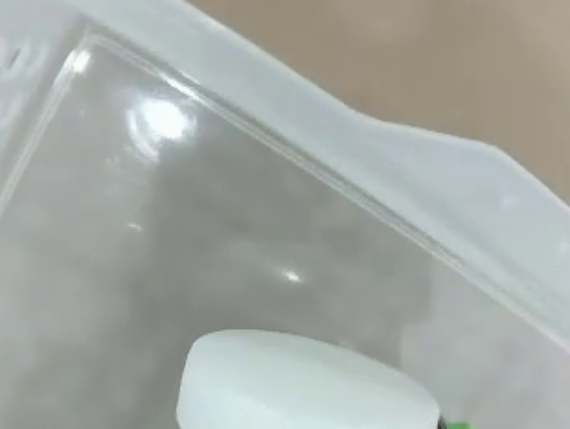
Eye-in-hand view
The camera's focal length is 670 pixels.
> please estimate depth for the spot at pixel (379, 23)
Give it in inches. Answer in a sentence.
The distance between the lens and the spot at pixel (379, 23) is 5.5 inches.
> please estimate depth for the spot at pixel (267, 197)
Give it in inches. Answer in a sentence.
The distance between the lens and the spot at pixel (267, 197) is 5.8 inches.
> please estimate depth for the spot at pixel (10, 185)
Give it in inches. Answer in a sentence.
The distance between the lens and the spot at pixel (10, 185) is 5.5 inches.
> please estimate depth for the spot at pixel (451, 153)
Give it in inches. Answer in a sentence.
The distance between the lens and the spot at pixel (451, 153) is 2.9 inches.
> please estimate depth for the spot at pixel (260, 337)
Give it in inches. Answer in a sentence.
The distance between the lens and the spot at pixel (260, 337) is 5.1 inches.
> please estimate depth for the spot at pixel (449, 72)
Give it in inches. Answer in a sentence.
The distance between the lens and the spot at pixel (449, 72) is 5.6 inches.
